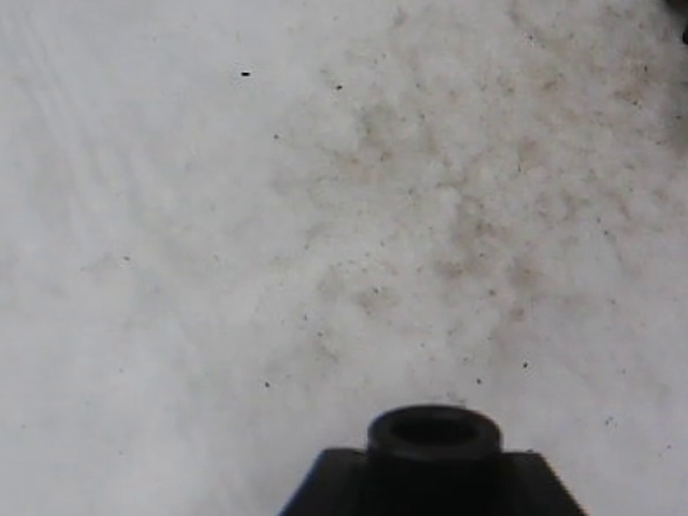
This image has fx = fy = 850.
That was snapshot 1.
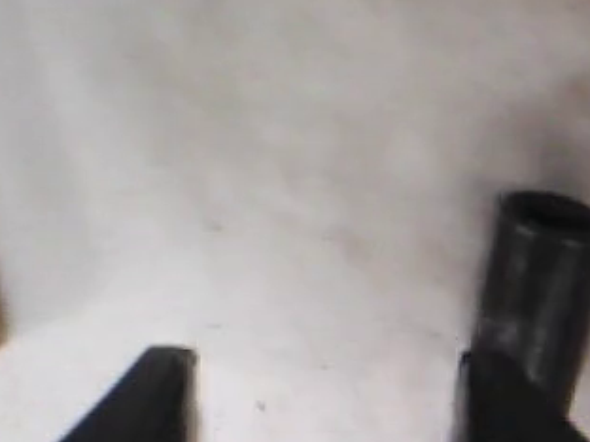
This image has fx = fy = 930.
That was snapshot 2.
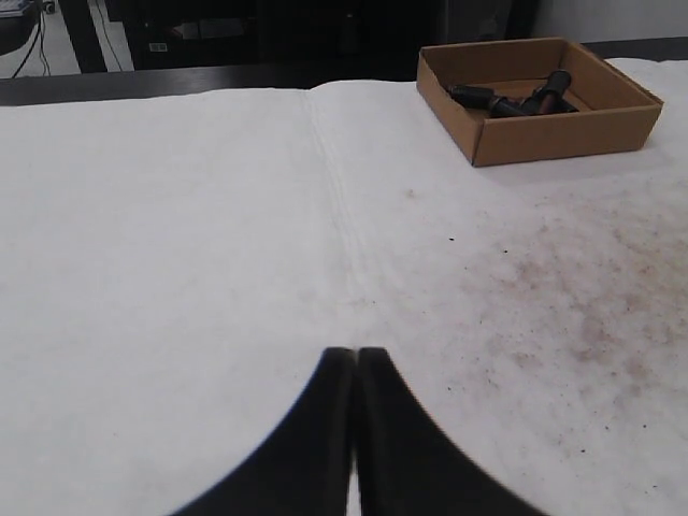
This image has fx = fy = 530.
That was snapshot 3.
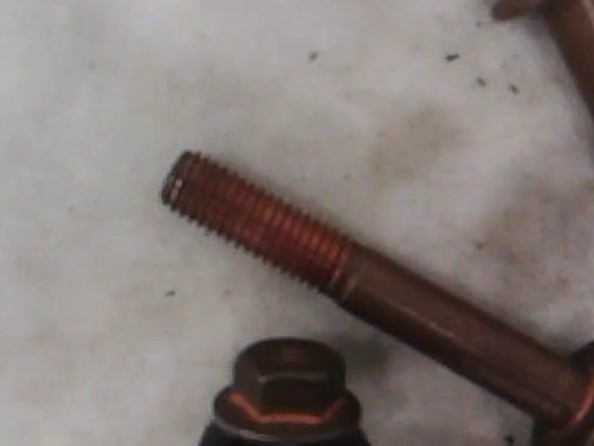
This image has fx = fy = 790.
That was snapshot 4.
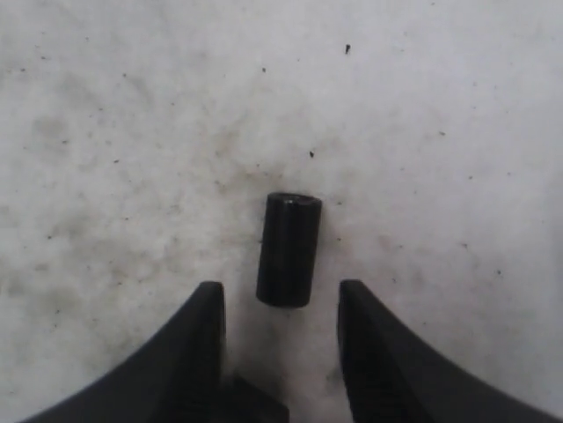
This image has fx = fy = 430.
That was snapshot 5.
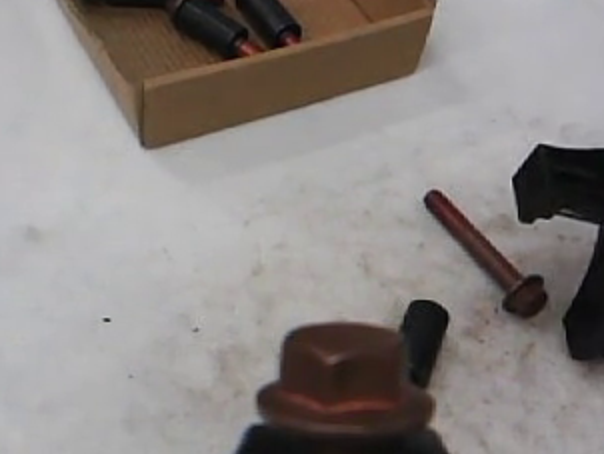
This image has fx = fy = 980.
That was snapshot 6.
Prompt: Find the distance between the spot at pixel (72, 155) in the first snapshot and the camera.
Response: Roughly 0.310 m from the viewpoint.

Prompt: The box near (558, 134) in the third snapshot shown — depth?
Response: The depth is 0.414 m.

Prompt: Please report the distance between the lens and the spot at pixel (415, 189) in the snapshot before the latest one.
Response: Maybe 0.146 m.

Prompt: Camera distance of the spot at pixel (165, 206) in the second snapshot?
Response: It's 0.187 m away.

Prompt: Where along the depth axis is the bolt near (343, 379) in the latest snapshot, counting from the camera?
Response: Estimated at 0.108 m.

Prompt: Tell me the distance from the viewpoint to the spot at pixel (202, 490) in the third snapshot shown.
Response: 0.219 m from the camera.

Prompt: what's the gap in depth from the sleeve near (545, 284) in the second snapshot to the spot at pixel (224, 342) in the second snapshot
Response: 0.048 m behind.

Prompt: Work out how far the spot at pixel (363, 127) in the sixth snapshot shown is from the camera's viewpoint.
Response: The depth is 0.477 m.

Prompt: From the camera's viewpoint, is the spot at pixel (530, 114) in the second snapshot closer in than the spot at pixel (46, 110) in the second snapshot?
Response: yes

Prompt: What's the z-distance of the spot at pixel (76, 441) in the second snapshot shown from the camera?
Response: Around 0.091 m.

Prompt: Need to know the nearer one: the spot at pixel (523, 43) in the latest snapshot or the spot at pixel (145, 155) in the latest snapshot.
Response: That would be the spot at pixel (145, 155) in the latest snapshot.

